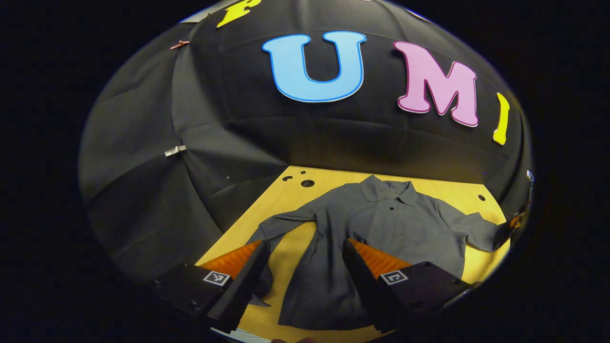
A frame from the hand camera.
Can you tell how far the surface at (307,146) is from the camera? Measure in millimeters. 586 mm
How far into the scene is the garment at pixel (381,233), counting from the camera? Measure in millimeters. 317 mm
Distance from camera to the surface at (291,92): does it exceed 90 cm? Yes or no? no
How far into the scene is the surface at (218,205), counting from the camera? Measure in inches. 25.6 in
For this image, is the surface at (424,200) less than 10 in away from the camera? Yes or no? no
